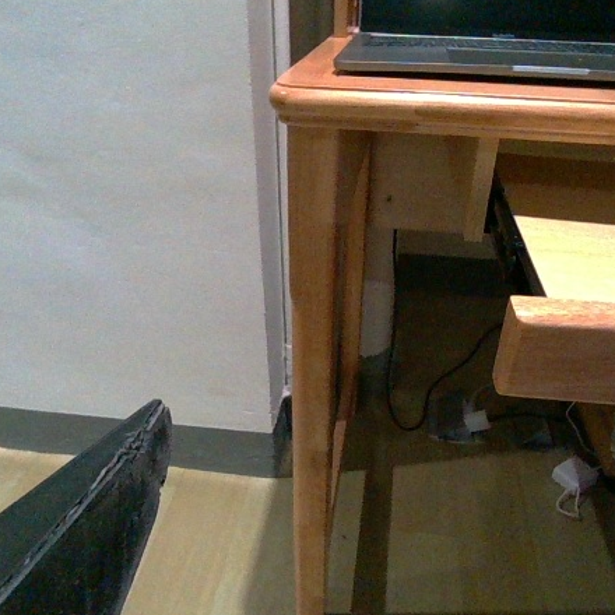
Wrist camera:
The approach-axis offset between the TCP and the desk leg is 32.5 centimeters.
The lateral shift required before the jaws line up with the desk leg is 1.8 centimeters to the left.
